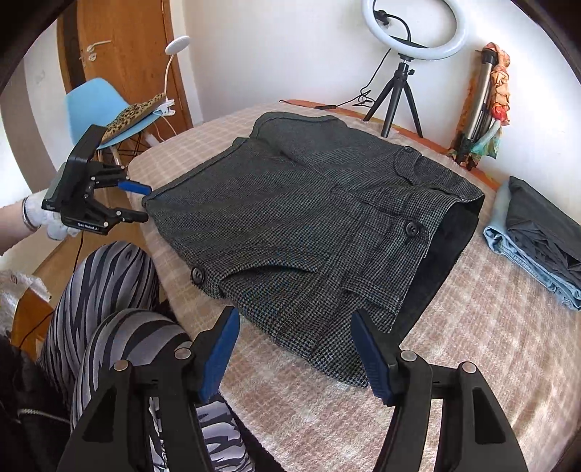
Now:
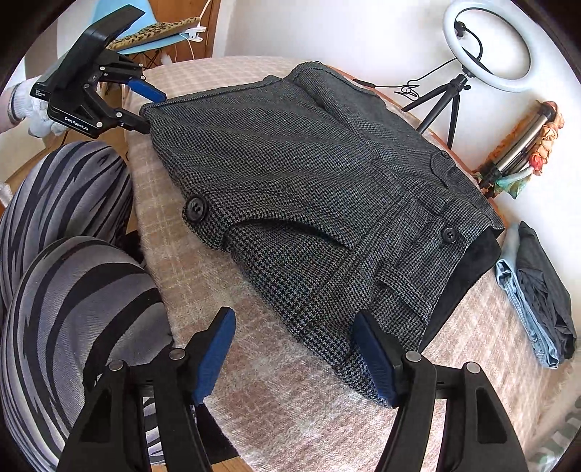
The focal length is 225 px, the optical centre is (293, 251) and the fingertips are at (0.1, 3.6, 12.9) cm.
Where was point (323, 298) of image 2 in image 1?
[289, 312]
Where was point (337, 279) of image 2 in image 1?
[302, 297]
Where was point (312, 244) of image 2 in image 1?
[282, 277]
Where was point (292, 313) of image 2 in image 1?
[267, 327]
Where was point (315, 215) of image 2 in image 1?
[283, 256]
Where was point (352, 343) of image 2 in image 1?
[317, 340]
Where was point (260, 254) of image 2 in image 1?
[240, 294]
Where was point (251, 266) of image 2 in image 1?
[237, 304]
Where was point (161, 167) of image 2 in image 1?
[170, 248]
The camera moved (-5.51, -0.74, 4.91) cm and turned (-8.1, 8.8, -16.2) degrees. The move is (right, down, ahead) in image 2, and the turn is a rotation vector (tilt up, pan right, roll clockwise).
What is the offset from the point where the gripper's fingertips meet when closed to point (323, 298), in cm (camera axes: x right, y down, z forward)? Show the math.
Same point in image 1: (289, 312)
Lens distortion: small
Without the rotation = (289, 312) rotated by (8.1, -8.8, 16.2) degrees = (243, 272)
Disparity in x = 243 − 323 = -80 px
Pixels from centre = 243 − 293 = -50 px
Depth = (focal length × move right − pixels from centre × move ahead) ÷ disparity = (225 × (-5.51) − (-50) × 4.91) ÷ (-80) = (-1239.75 − (-245.5)) ÷ (-80) = -994.25 ÷ (-80) = 12.4 cm
Right of the camera = (x − centre x) × depth ÷ focal length = (323 − 293) × 12.4 ÷ 225 = 1.7 cm
Down from the camera = (y − centre y) × depth ÷ focal length = (298 − 251) × 12.4 ÷ 225 = 2.6 cm
From the fingertips = (right, down, depth) − fingertips = (1.7, 2.6, 12.4) − (0.1, 3.6, 12.9) = (1.6, -1.0, -0.5) cm
Between the fingers? maybe
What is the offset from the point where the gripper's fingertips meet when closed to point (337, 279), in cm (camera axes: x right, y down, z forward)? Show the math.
Same point in image 1: (302, 297)
Lens distortion: small
Without the rotation = (302, 297) rotated by (8.1, -8.8, 16.2) degrees = (259, 261)
Disparity in x = 259 − 337 = -78 px
Pixels from centre = 259 − 293 = -34 px
Depth = (focal length × move right − pixels from centre × move ahead) ÷ disparity = (225 × (-5.51) − (-34) × 4.91) ÷ (-78) = (-1239.75 − (-166.94)) ÷ (-78) = -1072.81 ÷ (-78) = 13.8 cm
Right of the camera = (x − centre x) × depth ÷ focal length = (337 − 293) × 13.8 ÷ 225 = 2.7 cm
Down from the camera = (y − centre y) × depth ÷ focal length = (279 − 251) × 13.8 ÷ 225 = 1.7 cm
From the fingertips = (right, down, depth) − fingertips = (2.7, 1.7, 13.8) − (0.1, 3.6, 12.9) = (2.6, -1.9, 0.9) cm
Between the fingers? maybe
